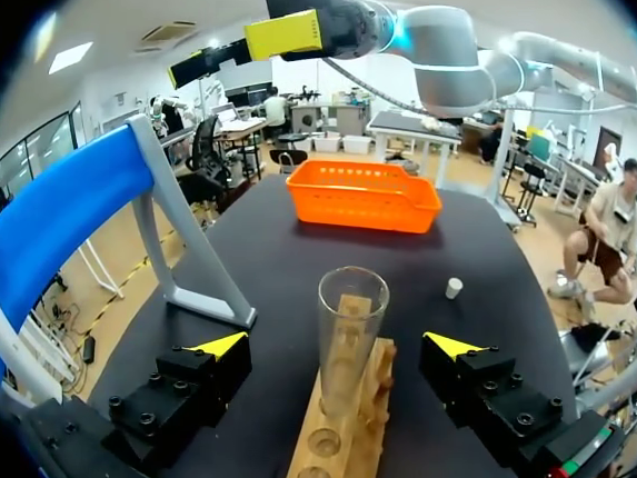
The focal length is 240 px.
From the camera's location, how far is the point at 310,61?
4.06 m

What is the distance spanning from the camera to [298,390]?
21.7 cm

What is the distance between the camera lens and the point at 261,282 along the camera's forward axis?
1.153ft

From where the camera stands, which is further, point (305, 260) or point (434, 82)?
point (305, 260)

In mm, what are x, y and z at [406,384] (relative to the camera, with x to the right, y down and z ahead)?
(95, 160, 212)

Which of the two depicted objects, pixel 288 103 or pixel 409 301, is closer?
pixel 409 301

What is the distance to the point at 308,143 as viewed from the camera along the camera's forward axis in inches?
139.52

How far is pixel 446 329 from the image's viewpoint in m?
0.26

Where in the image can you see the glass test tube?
(351, 326)

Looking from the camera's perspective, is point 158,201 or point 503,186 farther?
point 503,186

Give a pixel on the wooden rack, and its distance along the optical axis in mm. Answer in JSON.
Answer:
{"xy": [340, 445], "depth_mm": 110}

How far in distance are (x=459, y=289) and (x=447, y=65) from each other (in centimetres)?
31.6

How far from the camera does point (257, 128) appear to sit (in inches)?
73.12

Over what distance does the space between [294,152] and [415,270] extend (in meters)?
1.50

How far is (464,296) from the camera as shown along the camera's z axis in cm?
30.4

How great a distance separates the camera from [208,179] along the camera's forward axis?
54.05 inches

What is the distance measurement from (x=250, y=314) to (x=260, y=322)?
0.059ft

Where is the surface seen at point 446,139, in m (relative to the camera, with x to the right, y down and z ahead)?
(0.879, -0.712, 1.374)

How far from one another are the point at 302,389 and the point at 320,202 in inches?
12.59
